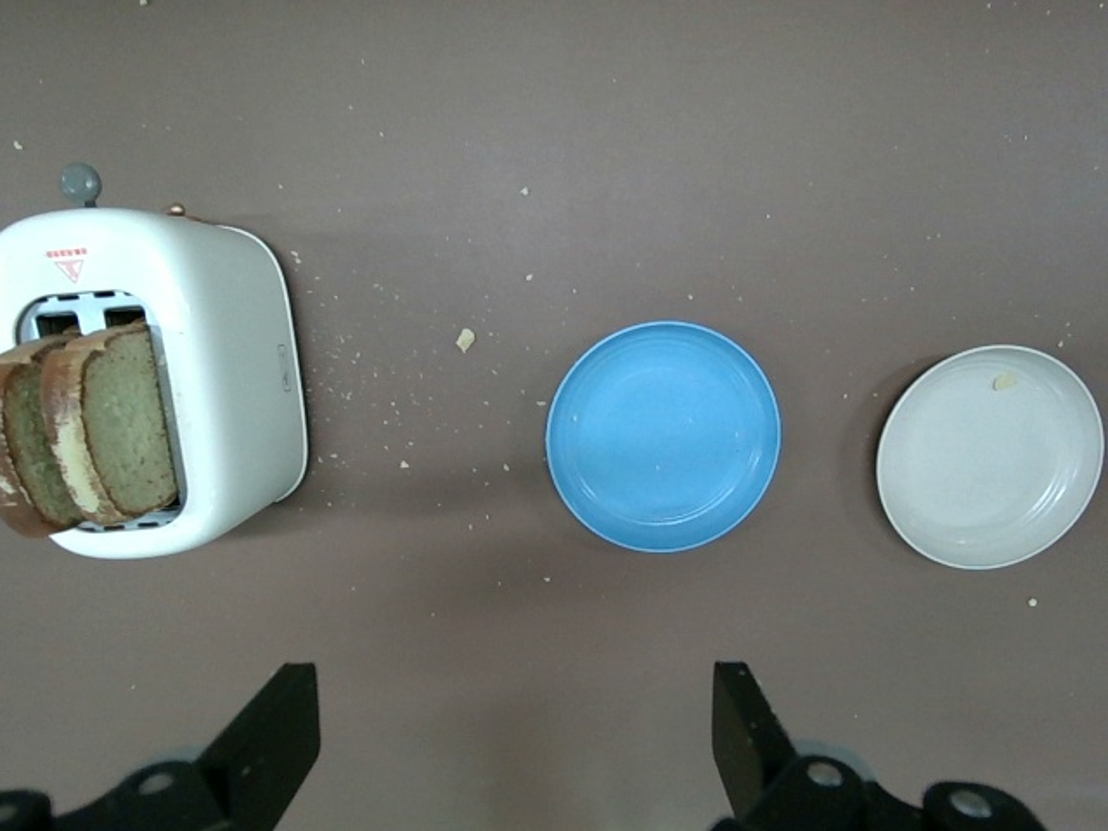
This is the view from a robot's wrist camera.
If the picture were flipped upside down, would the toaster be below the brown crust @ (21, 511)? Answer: yes
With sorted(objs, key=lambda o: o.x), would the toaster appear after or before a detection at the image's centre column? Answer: before
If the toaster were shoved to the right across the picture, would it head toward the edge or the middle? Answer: the middle
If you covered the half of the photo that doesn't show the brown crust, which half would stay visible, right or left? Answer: left
